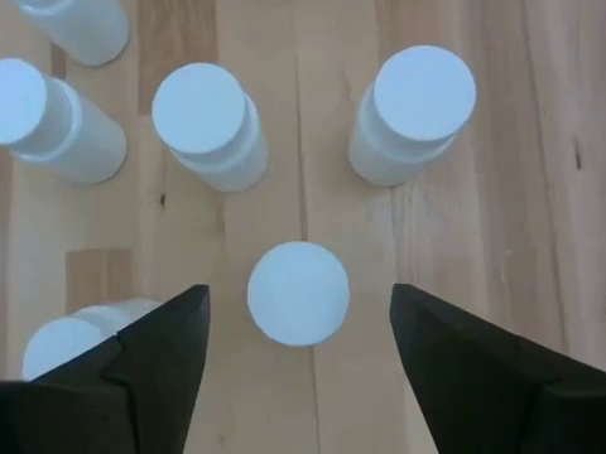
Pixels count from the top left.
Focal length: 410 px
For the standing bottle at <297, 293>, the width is 1.4 in.
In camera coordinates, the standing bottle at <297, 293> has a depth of 5.6 in.
